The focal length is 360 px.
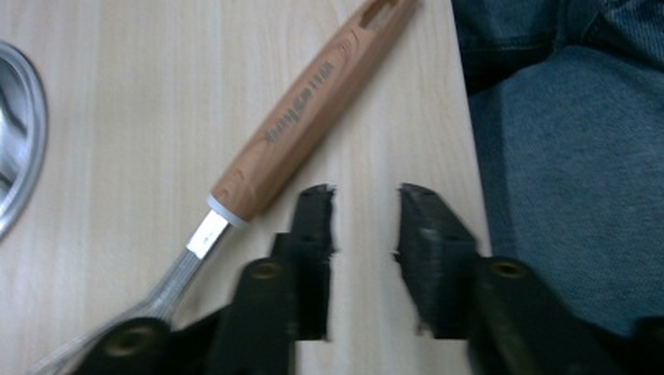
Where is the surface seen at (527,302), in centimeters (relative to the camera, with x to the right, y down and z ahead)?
(3.3, 2.0, 6.0)

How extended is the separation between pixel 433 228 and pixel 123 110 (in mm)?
194

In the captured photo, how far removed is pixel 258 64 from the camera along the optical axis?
0.178 metres

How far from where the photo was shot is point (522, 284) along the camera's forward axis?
0.065m

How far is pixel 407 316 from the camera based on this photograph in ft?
0.432

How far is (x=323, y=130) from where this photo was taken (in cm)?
14.7

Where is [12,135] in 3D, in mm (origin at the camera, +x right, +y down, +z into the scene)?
(-194, -32, 215)

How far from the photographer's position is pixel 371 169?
148mm

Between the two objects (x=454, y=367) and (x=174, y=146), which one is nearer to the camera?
(x=454, y=367)

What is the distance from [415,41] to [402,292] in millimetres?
105

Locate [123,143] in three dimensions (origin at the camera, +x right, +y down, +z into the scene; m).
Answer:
(-0.115, -0.025, 0.196)

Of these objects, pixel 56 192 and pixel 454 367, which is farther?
pixel 56 192

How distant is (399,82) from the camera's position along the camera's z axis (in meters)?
0.152

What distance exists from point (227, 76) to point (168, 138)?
0.149 feet

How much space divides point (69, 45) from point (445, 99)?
237 mm

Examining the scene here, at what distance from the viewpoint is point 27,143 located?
213mm

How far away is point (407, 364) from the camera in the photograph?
12.8cm

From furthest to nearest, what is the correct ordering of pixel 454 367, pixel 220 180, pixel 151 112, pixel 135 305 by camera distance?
pixel 151 112, pixel 135 305, pixel 220 180, pixel 454 367

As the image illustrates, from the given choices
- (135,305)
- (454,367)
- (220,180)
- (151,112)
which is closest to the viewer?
(454,367)

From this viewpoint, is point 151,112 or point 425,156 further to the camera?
point 151,112

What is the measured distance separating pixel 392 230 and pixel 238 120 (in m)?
0.092

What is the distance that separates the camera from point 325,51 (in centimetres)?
14.5

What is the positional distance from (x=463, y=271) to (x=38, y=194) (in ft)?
0.791
